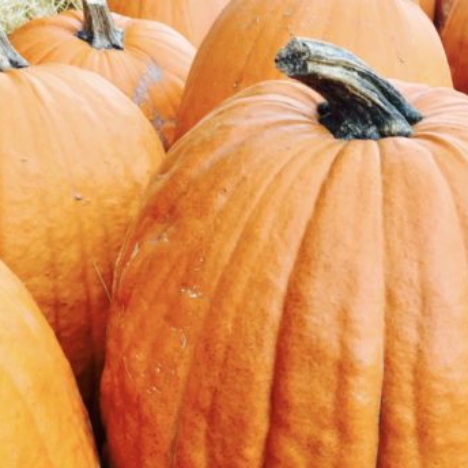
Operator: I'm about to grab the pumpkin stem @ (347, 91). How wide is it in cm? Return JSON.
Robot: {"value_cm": 4.3}
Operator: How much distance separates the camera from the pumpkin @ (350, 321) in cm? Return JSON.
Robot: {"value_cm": 68.5}
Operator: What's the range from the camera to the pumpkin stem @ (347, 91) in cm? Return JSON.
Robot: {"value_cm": 73.5}
